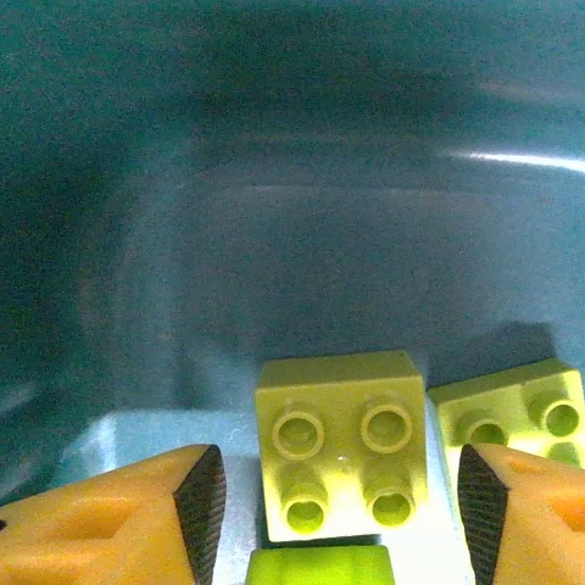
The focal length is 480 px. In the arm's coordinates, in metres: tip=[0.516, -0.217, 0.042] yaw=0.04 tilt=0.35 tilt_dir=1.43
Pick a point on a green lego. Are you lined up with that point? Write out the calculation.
Green lego: at (323, 566)
Going straight down, the gripper lands at: (341, 467)
Offset right in the picture ≈ -0.004 m
Offset up in the picture ≈ -0.025 m
Picture right, in the arm's axes = (cos(yaw), sin(yaw)) = (cos(0.04), sin(0.04)) = (0.999, 0.040)
Picture up, in the arm's axes = (-sin(yaw), cos(yaw)) = (-0.040, 0.999)
Move = offset right × picture right + offset up × picture up = -0.004 × (0.999, 0.040) + (-0.025) × (-0.040, 0.999) = (-0.003, -0.025) m
New position = tip + move = (0.516, -0.217) + (-0.003, -0.025) = (0.513, -0.242) m
Length of the move = √((-0.003)² + (-0.025)²) = 0.025 m
Lined up (within 0.02 m)? 0.025 ≥ 0.02, so no
